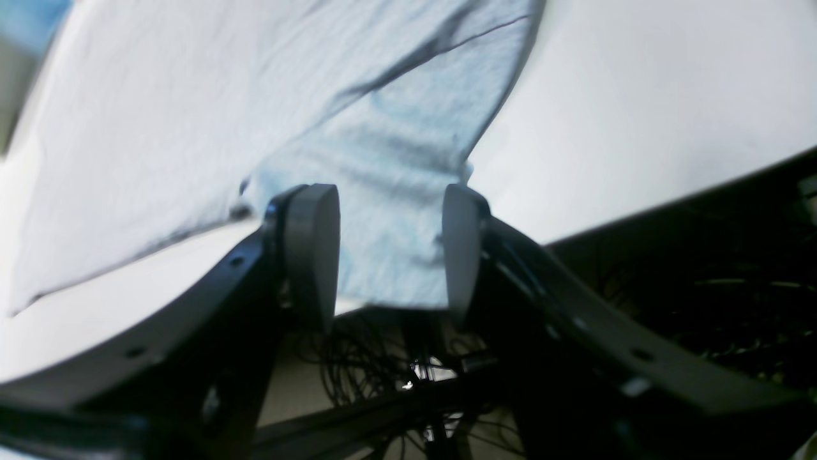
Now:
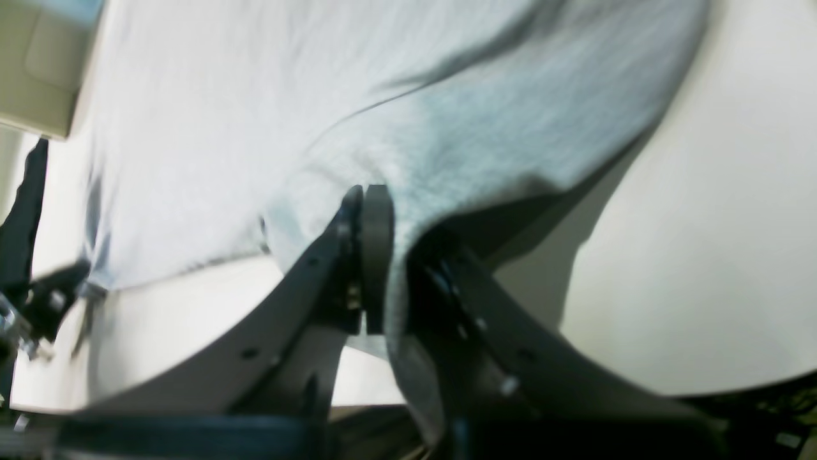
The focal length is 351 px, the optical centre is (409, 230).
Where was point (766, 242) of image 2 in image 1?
[575, 153]
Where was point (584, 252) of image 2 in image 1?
[476, 174]
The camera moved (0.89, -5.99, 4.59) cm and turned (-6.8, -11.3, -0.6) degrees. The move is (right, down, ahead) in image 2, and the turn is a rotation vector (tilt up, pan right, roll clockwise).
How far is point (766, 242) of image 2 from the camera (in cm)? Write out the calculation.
In image 1: (575, 153)
Lens distortion: small
Corrected for the turn = (575, 153) rotated by (6.8, 11.3, 0.6) degrees = (680, 97)
Parallax in y = 97 − 242 = -145 px
Pixels from centre = 97 − 230 = -133 px
Depth = (focal length × move down − pixels from centre × move ahead) ÷ parallax = (351 × (-5.99) − (-133) × 4.59) ÷ (-145) = (-2102.49 − (-610.47)) ÷ (-145) = -1492.02 ÷ (-145) = 10.3 cm
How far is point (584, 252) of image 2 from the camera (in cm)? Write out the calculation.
In image 1: (476, 174)
Lens distortion: small
Corrected for the turn = (476, 174) rotated by (6.8, 11.3, 0.6) degrees = (556, 126)
Parallax in y = 126 − 252 = -126 px
Pixels from centre = 126 − 230 = -104 px
Depth = (focal length × move down − pixels from centre × move ahead) ÷ parallax = (351 × (-5.99) − (-104) × 4.59) ÷ (-126) = (-2102.49 − (-477.36)) ÷ (-126) = -1625.13 ÷ (-126) = 12.9 cm
